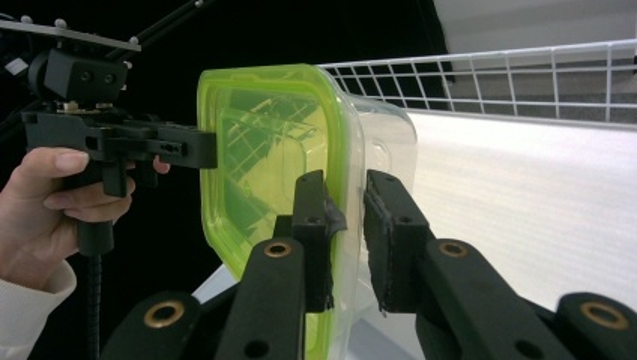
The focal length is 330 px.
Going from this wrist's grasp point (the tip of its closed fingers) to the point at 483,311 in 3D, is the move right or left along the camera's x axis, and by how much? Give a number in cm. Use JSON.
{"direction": "right", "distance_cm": 1.8}

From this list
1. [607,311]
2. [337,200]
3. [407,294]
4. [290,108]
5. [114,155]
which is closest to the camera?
[607,311]

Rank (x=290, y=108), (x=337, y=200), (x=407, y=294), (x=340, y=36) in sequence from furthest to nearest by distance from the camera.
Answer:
1. (x=340, y=36)
2. (x=290, y=108)
3. (x=337, y=200)
4. (x=407, y=294)

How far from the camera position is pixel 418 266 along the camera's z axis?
0.243 ft

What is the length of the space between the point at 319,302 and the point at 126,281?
1279mm

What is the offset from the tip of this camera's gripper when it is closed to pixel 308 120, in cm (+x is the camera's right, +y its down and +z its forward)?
(-1.3, -3.6, 5.1)

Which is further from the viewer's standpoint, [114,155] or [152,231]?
[152,231]

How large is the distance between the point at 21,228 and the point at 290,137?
0.218m

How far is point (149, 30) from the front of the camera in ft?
3.092

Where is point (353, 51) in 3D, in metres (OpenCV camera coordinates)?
(0.151, -0.539, 1.371)

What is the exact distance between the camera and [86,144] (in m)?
0.194

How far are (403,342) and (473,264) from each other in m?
0.327

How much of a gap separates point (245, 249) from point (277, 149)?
0.218ft

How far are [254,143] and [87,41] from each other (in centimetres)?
13.3

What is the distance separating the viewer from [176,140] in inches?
7.96

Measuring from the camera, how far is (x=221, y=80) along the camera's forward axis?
0.619 ft

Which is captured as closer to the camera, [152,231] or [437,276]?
[437,276]

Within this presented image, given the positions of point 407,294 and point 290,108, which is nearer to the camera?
point 407,294

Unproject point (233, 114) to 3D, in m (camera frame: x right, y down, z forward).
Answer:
(-0.050, -0.038, 0.193)

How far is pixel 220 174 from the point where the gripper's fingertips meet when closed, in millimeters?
128

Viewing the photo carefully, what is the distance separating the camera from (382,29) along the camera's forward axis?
1241 mm

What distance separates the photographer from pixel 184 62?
1.025 metres

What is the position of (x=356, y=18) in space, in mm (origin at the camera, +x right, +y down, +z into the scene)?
(153, -632, 1276)

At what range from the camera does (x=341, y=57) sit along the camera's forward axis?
1349 millimetres

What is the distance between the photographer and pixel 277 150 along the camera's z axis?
183mm

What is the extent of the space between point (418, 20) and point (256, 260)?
1253 mm

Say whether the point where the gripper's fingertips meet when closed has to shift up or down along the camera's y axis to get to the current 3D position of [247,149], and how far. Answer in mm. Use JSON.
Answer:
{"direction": "up", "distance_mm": 25}
